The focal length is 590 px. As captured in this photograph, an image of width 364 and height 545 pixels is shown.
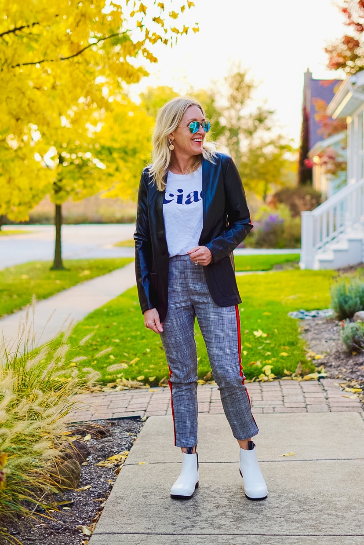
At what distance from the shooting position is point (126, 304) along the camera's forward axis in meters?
9.09

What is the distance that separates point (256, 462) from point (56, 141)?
10.6 meters

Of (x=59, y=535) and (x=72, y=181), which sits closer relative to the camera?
(x=59, y=535)

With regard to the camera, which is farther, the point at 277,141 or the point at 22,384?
the point at 277,141

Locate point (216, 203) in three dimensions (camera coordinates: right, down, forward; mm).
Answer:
(164, -329, 2814)

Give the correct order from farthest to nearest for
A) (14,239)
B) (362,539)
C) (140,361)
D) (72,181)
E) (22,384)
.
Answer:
(14,239)
(72,181)
(140,361)
(22,384)
(362,539)

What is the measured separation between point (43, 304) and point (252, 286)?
360 centimetres

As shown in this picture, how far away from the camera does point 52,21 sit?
4.37 meters

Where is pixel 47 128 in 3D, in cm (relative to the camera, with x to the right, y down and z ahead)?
(-133, -143, 584)

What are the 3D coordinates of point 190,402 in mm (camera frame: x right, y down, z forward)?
(43, 650, 2963)

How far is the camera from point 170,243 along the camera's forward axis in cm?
288

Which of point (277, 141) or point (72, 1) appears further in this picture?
point (277, 141)

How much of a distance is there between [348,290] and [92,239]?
2194cm

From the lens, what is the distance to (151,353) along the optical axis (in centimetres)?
601

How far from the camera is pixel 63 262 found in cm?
1659

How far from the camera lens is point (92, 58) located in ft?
16.0

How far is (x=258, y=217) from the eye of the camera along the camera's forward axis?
70.2 ft

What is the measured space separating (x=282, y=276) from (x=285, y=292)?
2178 mm

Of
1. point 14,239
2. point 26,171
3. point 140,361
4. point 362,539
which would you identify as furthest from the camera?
point 14,239

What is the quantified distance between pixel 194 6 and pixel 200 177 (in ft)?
6.65

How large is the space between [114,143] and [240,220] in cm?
1083

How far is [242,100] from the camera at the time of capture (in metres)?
29.1

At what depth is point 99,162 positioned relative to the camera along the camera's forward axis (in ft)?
44.5
